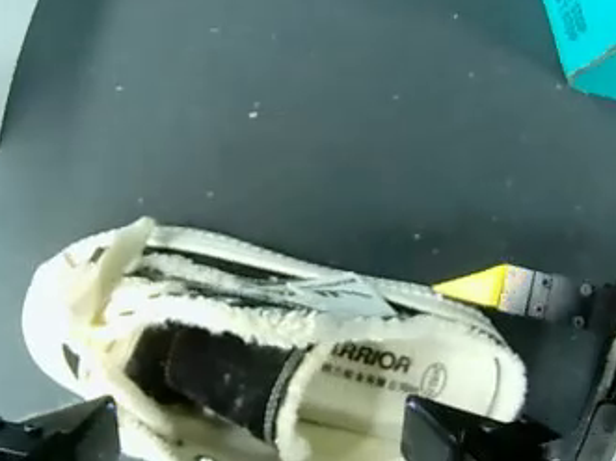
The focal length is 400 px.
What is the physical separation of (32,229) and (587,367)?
1.245 feet

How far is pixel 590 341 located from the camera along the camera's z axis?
0.628 feet

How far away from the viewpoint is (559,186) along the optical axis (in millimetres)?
197

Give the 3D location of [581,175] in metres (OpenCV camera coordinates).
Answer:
(0.167, -0.037, 0.196)

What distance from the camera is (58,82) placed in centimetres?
22.7

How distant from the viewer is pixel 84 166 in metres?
0.22

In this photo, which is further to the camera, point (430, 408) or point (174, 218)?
point (174, 218)

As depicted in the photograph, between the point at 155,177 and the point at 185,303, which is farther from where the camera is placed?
the point at 155,177

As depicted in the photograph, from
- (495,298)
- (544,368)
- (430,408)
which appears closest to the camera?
(430,408)

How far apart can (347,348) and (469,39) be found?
0.627ft

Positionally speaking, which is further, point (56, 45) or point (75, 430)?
point (56, 45)

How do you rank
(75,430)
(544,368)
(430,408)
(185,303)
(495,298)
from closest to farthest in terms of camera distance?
(75,430)
(430,408)
(185,303)
(495,298)
(544,368)

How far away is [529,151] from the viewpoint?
199 millimetres

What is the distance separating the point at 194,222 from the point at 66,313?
0.10m

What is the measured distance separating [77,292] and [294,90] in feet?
0.51

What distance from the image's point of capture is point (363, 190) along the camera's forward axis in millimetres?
207

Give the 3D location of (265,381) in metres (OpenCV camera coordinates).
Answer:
(-0.015, 0.055, 0.135)

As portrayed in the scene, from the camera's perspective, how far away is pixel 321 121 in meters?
0.21

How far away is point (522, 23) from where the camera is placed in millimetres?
201

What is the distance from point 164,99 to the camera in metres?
0.22

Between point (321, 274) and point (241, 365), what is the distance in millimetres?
70

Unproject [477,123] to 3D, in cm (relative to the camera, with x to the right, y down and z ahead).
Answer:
(9.6, -6.1, 20.3)

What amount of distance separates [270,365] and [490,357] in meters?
0.10
